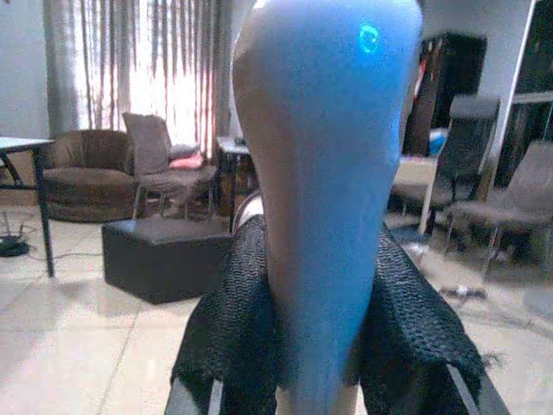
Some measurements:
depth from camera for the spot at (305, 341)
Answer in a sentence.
The spot at (305, 341) is at a depth of 6.5 centimetres.
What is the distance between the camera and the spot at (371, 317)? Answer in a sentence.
The estimated depth of the spot at (371, 317) from the camera is 6.7 centimetres.
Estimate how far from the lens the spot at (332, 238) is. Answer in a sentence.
The image puts the spot at (332, 238) at a depth of 5.6 centimetres.
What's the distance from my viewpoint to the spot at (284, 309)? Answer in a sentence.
The z-distance from the camera to the spot at (284, 309) is 6.4 centimetres.
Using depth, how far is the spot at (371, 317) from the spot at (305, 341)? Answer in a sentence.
Taking depth into account, the spot at (371, 317) and the spot at (305, 341) are 1.4 centimetres apart.
